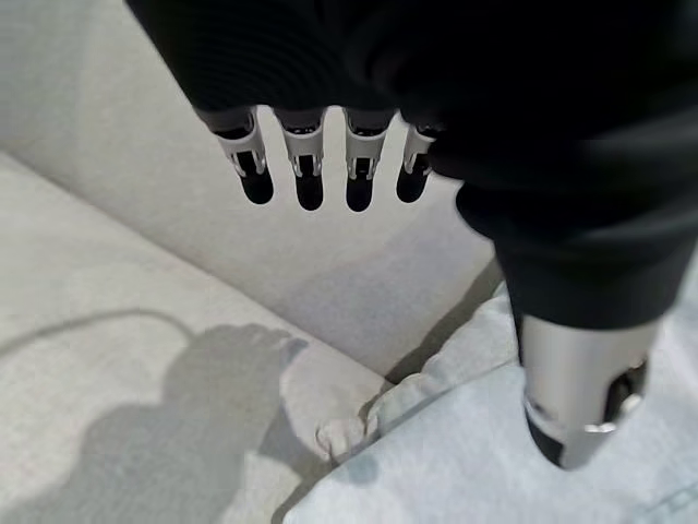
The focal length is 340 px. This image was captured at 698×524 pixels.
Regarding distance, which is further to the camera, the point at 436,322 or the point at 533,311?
the point at 436,322

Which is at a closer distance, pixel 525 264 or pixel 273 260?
pixel 525 264

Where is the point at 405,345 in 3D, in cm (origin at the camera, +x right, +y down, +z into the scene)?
(6.6, 8.6, 46.1)

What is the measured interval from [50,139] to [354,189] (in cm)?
42.9

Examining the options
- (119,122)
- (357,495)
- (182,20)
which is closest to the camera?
(182,20)

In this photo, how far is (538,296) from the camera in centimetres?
6.7

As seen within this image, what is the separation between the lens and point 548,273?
6.3 centimetres

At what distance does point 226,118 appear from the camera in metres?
0.105

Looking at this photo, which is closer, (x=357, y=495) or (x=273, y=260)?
(x=357, y=495)

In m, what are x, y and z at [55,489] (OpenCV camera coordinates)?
(-0.138, 0.095, 0.155)

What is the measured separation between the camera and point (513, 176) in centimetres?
5.1

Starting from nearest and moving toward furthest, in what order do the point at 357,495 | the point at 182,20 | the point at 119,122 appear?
the point at 182,20
the point at 357,495
the point at 119,122

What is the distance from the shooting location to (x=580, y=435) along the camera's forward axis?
86 mm

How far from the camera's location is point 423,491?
0.193 m

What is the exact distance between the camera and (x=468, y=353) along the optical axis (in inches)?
11.04

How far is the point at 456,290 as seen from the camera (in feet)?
1.356

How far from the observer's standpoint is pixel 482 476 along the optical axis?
0.193 meters

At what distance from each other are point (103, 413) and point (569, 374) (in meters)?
0.227

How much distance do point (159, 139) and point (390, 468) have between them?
40.4cm

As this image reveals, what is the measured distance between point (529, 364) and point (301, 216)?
1.139 feet

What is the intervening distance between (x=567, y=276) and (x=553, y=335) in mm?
15

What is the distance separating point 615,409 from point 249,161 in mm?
147

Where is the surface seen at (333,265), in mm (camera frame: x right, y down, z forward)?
(-29, -19, 418)
